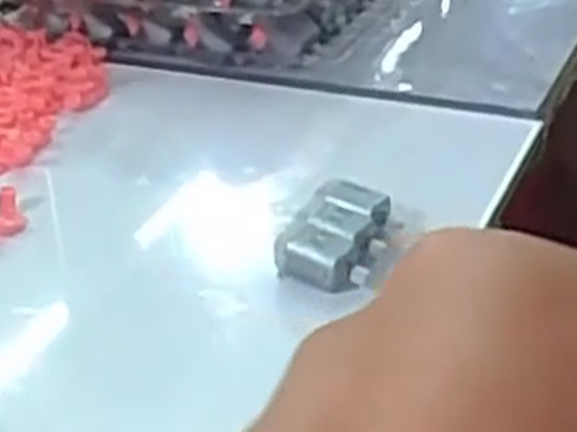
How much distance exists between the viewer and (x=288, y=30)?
0.601 meters

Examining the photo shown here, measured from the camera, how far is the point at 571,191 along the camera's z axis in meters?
1.592

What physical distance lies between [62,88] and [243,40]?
4.37 inches

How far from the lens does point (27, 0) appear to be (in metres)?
0.636

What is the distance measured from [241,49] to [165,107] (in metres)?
0.056

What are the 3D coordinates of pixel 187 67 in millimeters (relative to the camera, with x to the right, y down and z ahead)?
(-56, -82, 610)

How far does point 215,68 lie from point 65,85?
96 millimetres

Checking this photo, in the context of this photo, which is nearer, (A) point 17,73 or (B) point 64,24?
(A) point 17,73

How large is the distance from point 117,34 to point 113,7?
2.0 cm

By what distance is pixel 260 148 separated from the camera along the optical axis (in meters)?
0.600

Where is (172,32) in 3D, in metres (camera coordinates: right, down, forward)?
(-0.064, -0.101, 0.612)

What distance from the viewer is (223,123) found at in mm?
589

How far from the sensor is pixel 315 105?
576mm

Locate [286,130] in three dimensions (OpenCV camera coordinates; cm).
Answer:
(-0.1, -4.5, 58.9)

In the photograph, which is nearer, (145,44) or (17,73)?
(17,73)

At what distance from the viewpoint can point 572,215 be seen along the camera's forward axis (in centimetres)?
159.7

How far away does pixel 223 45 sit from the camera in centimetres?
60.9

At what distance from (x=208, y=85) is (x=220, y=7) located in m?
0.042

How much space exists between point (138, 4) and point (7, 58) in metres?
0.078

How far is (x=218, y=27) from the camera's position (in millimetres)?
601
